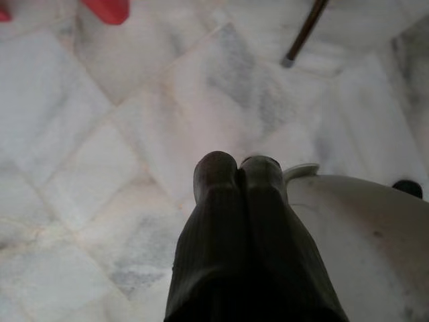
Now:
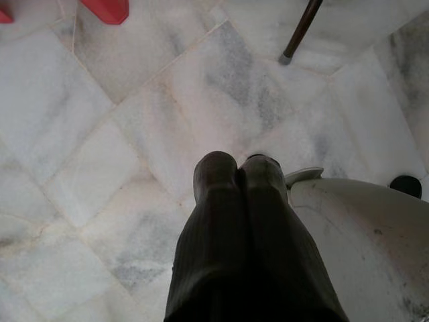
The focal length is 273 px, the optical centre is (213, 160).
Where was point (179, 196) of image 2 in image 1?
[179, 200]
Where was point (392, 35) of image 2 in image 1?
[394, 39]
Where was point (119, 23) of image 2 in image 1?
[120, 24]
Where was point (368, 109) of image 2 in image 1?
[370, 113]
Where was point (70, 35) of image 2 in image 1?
[69, 35]
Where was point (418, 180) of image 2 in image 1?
[419, 185]
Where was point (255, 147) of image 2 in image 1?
[255, 148]
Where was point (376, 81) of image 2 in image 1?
[378, 85]
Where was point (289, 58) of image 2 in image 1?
[292, 60]
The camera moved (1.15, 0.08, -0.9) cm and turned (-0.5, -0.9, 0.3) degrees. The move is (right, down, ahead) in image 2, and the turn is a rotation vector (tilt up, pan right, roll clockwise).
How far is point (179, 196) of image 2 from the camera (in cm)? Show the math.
Match in image 1: (179, 200)
Lens distortion: small
With the camera's turn undone = (179, 200) rotated by (0.5, 0.9, -0.3) degrees = (184, 198)
Parallax in x = 184 - 179 = 5 px, too small to triangulate
Estimated depth ~ 66.7 cm
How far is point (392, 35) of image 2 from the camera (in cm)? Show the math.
Match in image 1: (394, 39)
Lens distortion: small
With the camera's turn undone = (394, 39) rotated by (0.5, 0.9, -0.3) degrees = (400, 34)
Parallax in x = 400 - 392 = 8 px, too small to triangulate
Estimated depth ~ 60.9 cm
